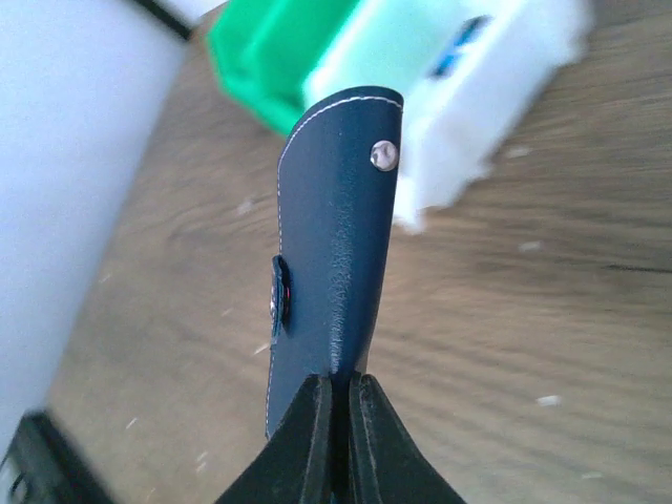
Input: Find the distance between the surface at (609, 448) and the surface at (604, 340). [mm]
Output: ~50 millimeters
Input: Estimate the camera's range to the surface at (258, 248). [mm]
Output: ~406 millimeters
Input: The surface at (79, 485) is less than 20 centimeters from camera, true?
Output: No
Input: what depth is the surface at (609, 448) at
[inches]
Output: ~7.4 inches
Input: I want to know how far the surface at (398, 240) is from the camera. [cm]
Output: ~30.2 centimeters
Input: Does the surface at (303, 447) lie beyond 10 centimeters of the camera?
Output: No
